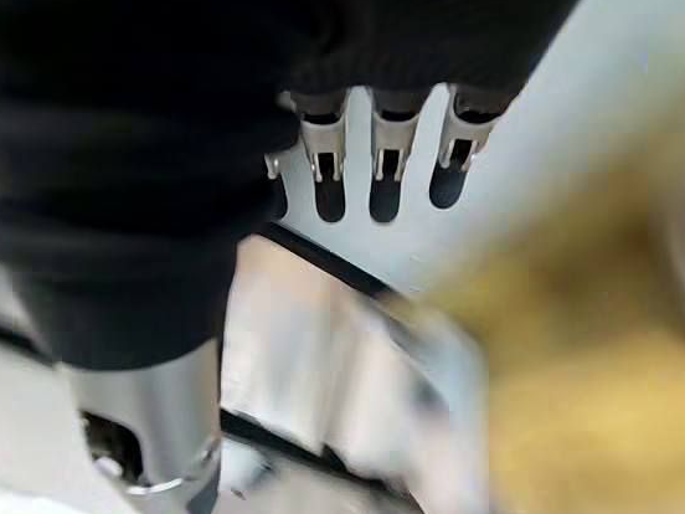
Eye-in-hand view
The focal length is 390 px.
1. Compute the depth of point (112, 343) in camera coordinates.
Around 7.5 centimetres.
2. Give me the depth of point (256, 229).
6.9 centimetres from the camera.
3. Which object has the greater depth, point (557, 395) or point (451, 22)?
My answer is point (557, 395).
4. Is it the case that point (206, 462) lies farther from the camera than point (331, 200)?
no
5. What's the camera's distance to point (73, 166)?
It's roughly 4.9 centimetres from the lens.
